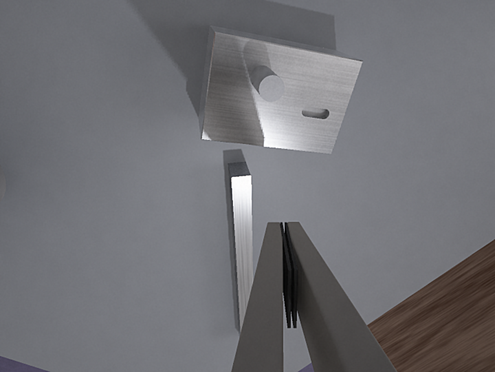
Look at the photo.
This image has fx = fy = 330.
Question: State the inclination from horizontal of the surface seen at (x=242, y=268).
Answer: 0 deg

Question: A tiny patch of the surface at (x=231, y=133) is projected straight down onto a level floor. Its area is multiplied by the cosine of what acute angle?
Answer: 0 deg

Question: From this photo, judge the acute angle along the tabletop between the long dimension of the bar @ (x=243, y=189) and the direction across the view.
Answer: 89 deg

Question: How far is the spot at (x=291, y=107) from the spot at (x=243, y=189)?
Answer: 0.059 m

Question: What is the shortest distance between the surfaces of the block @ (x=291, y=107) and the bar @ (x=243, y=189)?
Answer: 0.024 m

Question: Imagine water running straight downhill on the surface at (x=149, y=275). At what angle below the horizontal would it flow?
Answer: 0 deg

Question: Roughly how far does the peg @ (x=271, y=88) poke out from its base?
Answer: 0.021 m

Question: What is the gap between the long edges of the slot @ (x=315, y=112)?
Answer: 0.005 m

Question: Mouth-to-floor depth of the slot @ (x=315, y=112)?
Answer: 0.004 m

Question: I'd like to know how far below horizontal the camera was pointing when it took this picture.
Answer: 58 deg

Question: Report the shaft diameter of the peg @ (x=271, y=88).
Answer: 0.011 m

